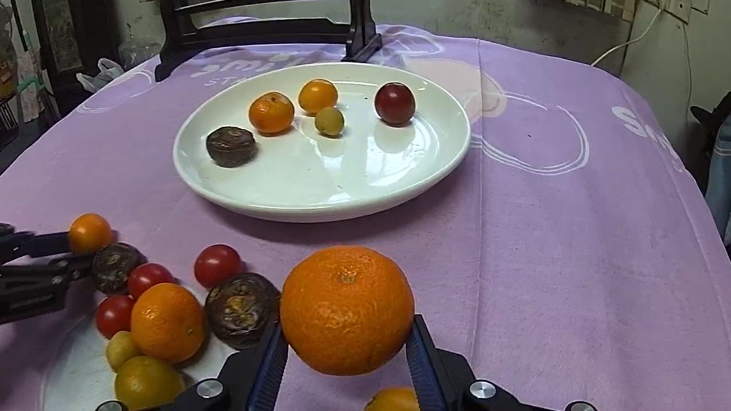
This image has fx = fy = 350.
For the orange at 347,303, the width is 4.3 centimetres.
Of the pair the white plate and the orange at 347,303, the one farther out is the white plate.
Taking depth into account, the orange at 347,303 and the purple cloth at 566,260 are 17.9 centimetres apart.
